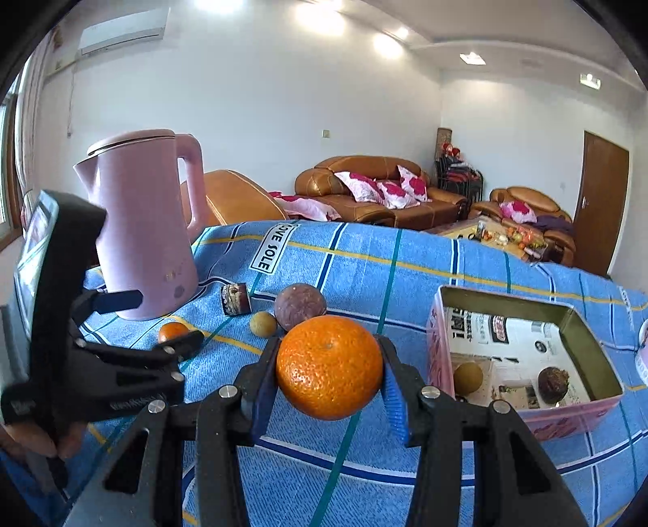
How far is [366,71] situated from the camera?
222.7 cm

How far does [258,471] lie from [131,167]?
0.28 m

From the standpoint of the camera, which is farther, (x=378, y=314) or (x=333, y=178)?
(x=333, y=178)

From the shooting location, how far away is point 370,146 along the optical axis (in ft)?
9.02

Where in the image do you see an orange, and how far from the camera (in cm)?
[329,367], 8.7 cm

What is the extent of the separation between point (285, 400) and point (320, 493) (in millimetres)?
77

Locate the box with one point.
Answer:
(542, 427)

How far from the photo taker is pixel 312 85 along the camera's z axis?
1.97m

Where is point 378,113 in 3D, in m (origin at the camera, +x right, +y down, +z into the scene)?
(0.656, -2.102, 2.611)

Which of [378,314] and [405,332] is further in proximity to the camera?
[378,314]

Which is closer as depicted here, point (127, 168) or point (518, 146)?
point (127, 168)

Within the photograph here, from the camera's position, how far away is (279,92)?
1.82 meters

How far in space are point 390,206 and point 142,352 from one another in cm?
232.0

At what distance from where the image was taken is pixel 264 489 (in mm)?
105

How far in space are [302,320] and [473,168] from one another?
435.4 centimetres

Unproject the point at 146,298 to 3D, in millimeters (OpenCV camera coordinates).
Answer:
(-207, 22, 232)

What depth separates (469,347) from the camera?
0.21m

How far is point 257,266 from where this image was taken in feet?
1.00

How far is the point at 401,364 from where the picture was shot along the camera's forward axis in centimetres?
9.0
